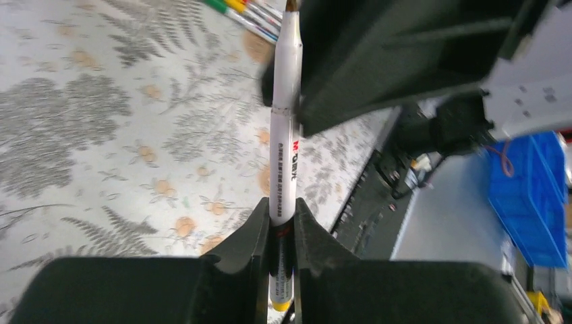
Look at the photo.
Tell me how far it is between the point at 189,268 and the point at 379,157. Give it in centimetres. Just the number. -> 47.3
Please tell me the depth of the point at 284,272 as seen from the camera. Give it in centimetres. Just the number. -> 11.0
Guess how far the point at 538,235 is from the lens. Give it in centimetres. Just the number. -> 71.8
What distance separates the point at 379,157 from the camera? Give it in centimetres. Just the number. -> 47.6
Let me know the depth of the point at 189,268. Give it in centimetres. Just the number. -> 3.3
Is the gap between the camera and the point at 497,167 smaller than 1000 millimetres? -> yes
